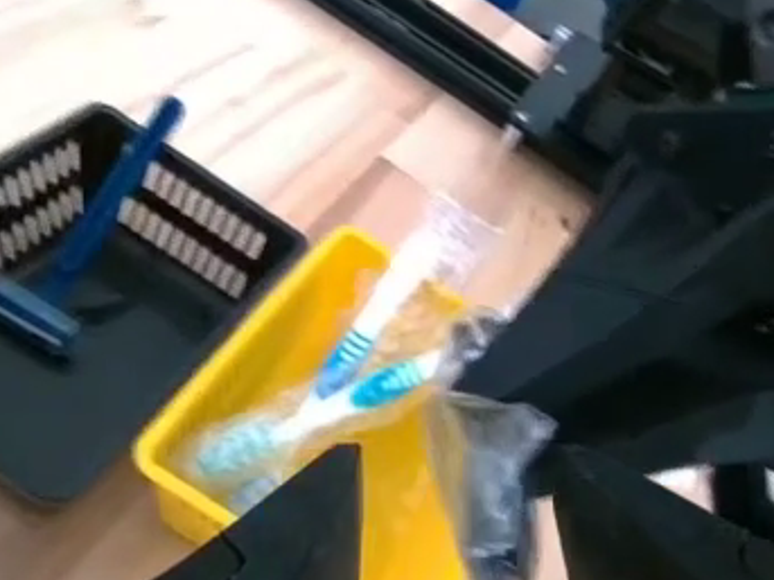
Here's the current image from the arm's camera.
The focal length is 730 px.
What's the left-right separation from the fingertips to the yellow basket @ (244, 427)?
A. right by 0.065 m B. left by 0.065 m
B.

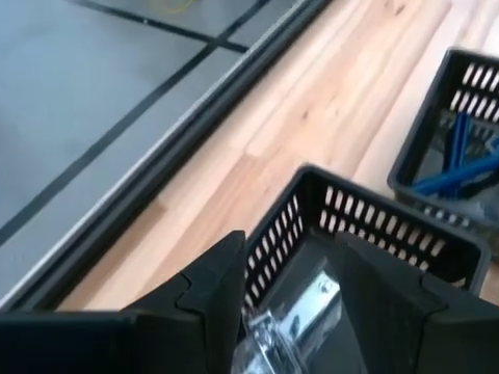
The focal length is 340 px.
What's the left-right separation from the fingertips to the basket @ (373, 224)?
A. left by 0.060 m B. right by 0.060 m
B.

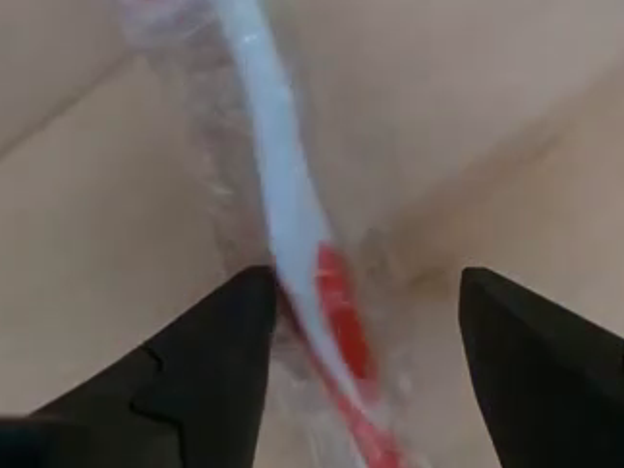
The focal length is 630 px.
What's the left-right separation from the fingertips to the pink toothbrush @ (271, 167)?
Left by 0.017 m.

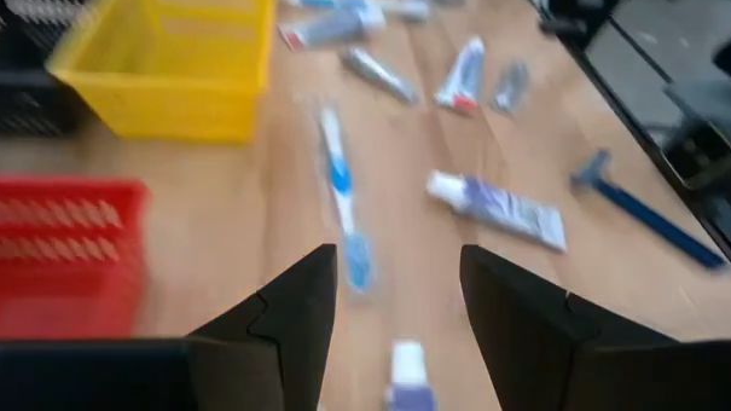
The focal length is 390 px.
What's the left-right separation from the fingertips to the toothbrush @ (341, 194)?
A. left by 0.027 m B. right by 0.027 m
A.

